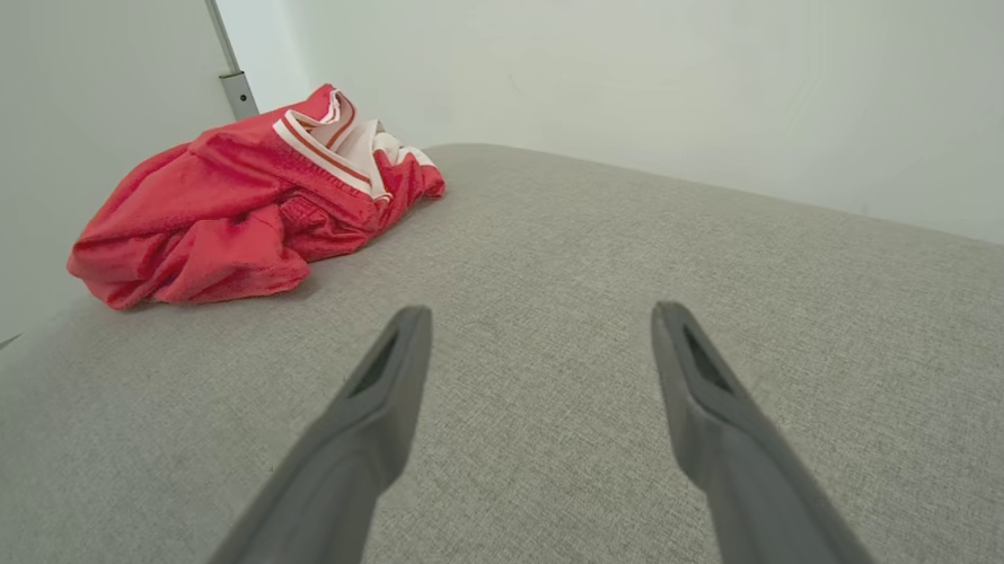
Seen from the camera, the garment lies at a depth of 36 cm.
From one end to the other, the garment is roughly 24 cm.
